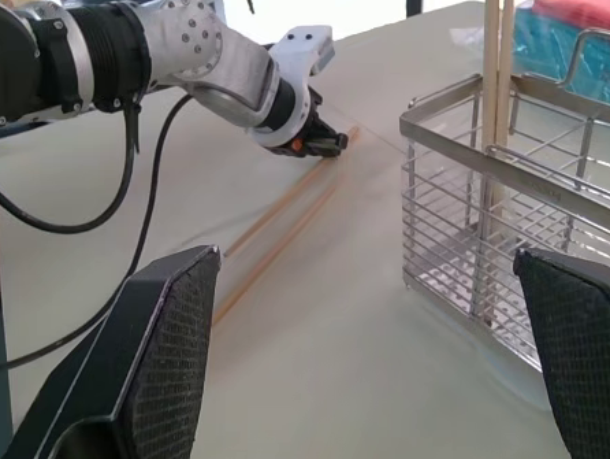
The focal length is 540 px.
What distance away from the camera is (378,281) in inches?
16.15

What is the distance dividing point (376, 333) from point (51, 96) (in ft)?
0.83

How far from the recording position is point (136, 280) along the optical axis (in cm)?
7.8

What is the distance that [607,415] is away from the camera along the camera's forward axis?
0.07m

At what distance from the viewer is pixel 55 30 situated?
301 millimetres

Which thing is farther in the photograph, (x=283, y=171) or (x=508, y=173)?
(x=283, y=171)

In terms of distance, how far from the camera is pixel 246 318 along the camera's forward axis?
1.285 ft

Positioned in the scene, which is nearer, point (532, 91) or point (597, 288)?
point (597, 288)

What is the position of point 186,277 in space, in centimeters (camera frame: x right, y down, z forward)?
(-1.8, 0.7, 8.3)

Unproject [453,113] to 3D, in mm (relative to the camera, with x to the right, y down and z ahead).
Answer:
(91, -71, 335)

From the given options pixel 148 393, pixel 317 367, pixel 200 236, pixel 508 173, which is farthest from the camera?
pixel 200 236

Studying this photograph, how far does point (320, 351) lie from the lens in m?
0.36

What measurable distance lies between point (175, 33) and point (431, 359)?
0.27 meters

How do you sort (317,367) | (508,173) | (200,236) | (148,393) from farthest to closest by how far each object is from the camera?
(200,236) → (317,367) → (508,173) → (148,393)

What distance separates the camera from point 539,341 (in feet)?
0.31

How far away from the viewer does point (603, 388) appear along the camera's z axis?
74 mm

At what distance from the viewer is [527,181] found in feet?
0.82

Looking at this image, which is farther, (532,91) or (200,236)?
(200,236)

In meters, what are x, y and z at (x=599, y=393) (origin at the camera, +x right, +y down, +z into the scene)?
(0.040, 0.022, 0.075)

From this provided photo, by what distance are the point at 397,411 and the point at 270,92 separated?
256 millimetres

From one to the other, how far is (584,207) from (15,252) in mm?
460

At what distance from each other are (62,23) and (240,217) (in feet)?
0.75

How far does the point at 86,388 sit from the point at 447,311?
34.1 cm
